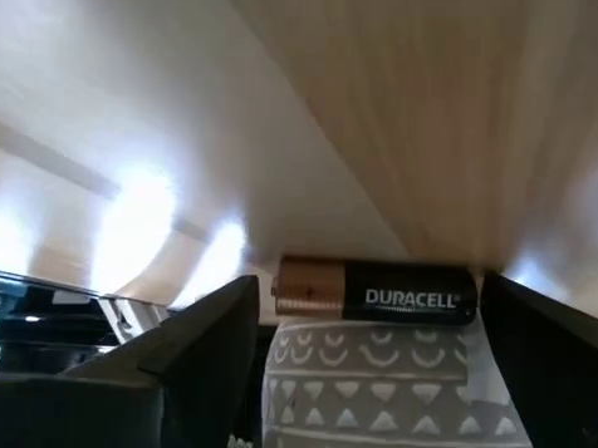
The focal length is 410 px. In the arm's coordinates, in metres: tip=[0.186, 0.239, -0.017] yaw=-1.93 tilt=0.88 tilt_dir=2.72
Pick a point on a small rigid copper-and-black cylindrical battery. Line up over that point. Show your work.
Small rigid copper-and-black cylindrical battery: pixel (376, 298)
Spot straight below the gripper: (370, 296)
Error right in the picture ≈ 0.001 m
Error up in the picture ≈ 0.009 m
Picture right, in the arm's axes = (cos(yaw), sin(yaw)) = (cos(-1.93), sin(-1.93)) = (-0.352, -0.936)
Picture up, in the arm's axes = (-sin(yaw), cos(yaw)) = (0.936, -0.352)
Move = error right × picture right + error up × picture up = 0.001 × (-0.352, -0.936) + 0.009 × (0.936, -0.352) = (0.008, -0.004) m
Target = tip + move = (0.186, 0.239) + (0.008, -0.004) = (0.194, 0.235) m
Length of the move = √(0.008² + (-0.004)²) = 0.009 m
Lined up before the move (within 0.02 m)? 0.009 < 0.02, so yes
